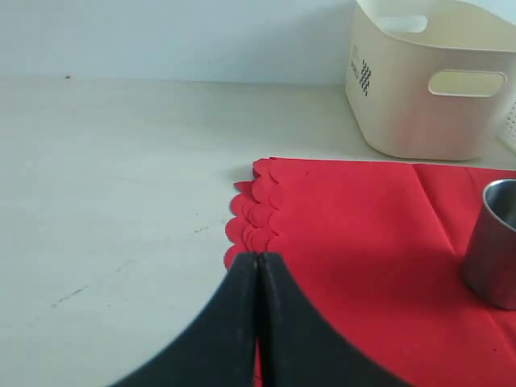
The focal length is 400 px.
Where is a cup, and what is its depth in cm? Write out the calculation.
Position in the image: (493, 243)
Endpoints: (488, 184), (488, 303)
Size in the image = 303 - 184 = 119 px
Actual size: about 9.2 cm
Distance from the camera = focal length * actual size / size in the image = 400 * 9.2 / 119 = 30.9 cm
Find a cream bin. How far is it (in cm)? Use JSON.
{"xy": [427, 81], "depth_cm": 42.4}
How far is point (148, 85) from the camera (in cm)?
64.1
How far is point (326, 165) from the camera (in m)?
0.452
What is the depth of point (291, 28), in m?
0.606
